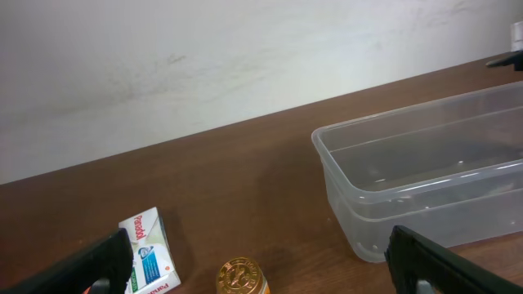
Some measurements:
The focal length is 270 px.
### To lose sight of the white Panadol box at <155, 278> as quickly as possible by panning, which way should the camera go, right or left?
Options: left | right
right

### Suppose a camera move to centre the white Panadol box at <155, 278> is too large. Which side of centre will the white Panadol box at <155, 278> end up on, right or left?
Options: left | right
right

